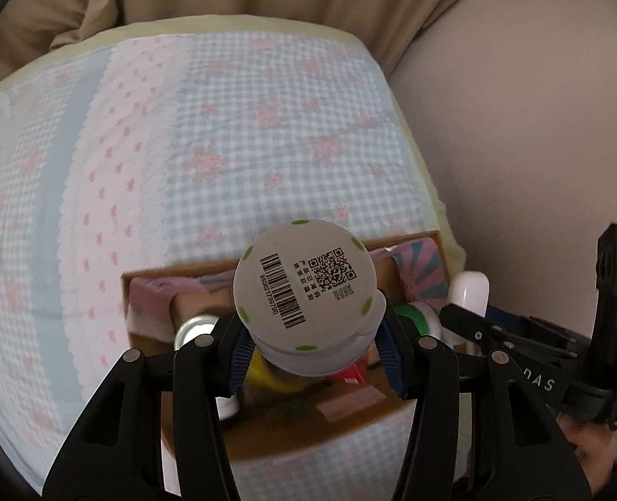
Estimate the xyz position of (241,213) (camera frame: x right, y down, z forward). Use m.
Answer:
(-0.083, -0.045, 0.308)

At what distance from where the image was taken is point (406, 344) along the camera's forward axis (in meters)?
0.08

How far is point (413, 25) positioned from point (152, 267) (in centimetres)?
75.2

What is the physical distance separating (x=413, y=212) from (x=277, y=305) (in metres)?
0.36

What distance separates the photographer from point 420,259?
257 millimetres

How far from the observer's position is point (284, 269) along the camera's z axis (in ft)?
0.27

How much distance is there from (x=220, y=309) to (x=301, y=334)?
221 mm

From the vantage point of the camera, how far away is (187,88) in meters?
0.32

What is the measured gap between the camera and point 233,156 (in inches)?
12.61

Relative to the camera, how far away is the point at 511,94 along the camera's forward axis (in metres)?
0.29

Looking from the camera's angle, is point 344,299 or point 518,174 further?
point 518,174

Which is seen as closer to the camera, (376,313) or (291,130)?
(376,313)

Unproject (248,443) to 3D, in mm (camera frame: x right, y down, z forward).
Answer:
(-51, 163, 163)

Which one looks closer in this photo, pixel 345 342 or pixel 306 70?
pixel 345 342

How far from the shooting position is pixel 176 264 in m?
0.27

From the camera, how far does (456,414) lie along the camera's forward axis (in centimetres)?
4.7

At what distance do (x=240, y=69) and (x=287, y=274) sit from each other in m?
0.44
